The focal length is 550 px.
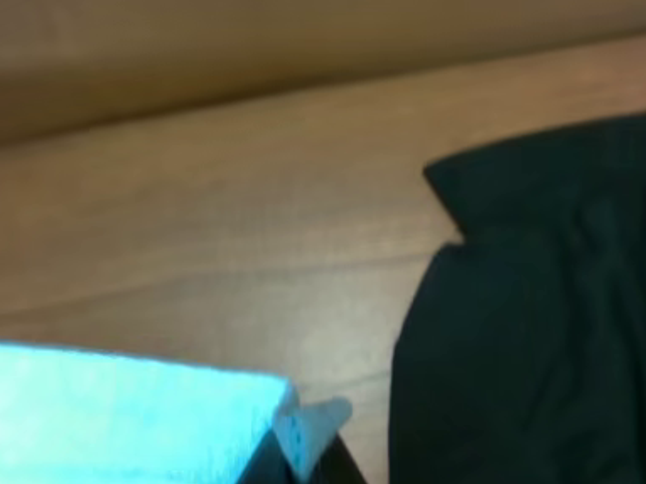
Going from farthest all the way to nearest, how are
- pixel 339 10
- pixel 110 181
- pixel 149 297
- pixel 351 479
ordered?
pixel 110 181
pixel 149 297
pixel 339 10
pixel 351 479

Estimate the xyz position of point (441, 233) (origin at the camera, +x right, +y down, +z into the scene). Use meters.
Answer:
(0.096, -0.006, 0.451)

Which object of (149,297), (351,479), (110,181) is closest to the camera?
(351,479)

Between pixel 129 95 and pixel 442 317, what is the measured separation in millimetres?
318

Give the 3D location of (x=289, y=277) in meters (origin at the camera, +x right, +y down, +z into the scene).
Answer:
(-0.028, 0.029, 0.444)

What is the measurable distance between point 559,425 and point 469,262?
13.5 centimetres

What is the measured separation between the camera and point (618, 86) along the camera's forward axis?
1.594 feet

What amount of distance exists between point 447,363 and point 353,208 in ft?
0.478

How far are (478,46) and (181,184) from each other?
287 millimetres

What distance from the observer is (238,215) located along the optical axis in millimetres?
464

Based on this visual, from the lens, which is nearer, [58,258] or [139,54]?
[139,54]

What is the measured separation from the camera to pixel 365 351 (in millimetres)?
421

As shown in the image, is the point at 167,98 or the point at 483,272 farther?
the point at 167,98

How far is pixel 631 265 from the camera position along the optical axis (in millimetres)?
424

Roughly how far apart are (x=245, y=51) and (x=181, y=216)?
145 mm

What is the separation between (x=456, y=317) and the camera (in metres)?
0.423

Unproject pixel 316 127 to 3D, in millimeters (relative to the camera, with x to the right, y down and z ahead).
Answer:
(-6, -101, 488)

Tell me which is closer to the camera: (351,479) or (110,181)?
(351,479)

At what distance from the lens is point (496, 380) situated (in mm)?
407

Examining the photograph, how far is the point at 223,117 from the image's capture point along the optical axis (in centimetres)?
49.6

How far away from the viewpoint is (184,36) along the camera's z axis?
40.2 cm

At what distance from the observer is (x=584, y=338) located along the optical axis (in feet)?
1.344

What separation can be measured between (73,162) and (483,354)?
0.388 meters
